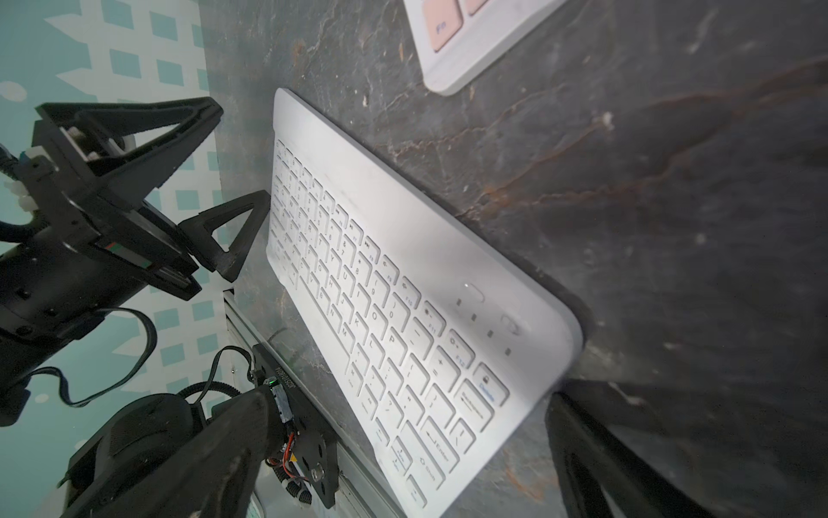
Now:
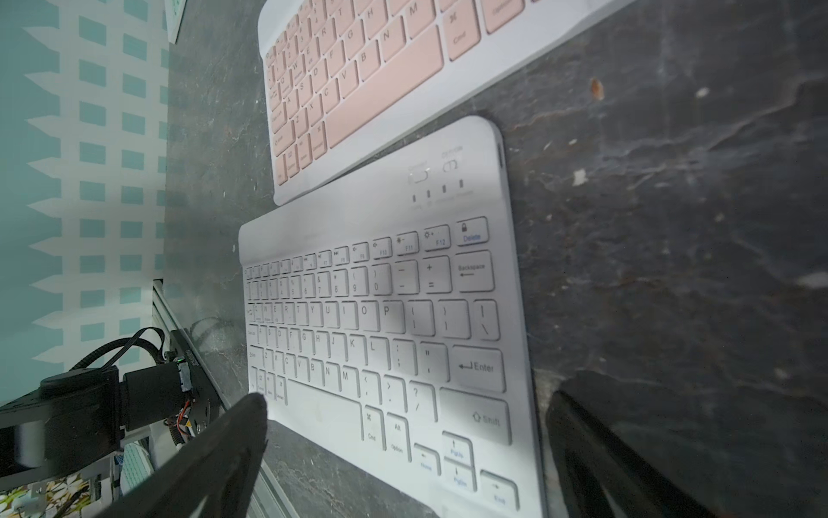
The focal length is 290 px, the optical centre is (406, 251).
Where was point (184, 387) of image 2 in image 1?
[284, 417]
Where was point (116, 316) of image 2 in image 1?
[193, 335]
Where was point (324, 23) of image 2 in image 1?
out of view
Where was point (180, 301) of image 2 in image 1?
[258, 309]
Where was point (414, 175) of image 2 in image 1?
moved
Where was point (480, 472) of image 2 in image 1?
out of view
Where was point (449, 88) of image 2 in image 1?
out of view
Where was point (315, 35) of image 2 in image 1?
out of view
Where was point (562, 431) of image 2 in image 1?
on the gripper
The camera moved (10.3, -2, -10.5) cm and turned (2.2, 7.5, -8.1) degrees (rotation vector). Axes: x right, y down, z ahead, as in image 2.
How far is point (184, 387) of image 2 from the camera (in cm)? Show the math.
Same point in image 1: (284, 417)
Lens distortion: small, but non-square pixels can throw off triangulation
Estimated depth: about 36.4 cm
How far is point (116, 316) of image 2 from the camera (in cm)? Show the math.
Same point in image 1: (193, 335)
Lens distortion: small
Corrected for the turn = (193, 335) rotated by (-2.2, -7.5, 8.1) degrees = (113, 320)
Parallax in y = 320 - 316 = 4 px, too small to triangulate
Estimated depth: about 56.1 cm
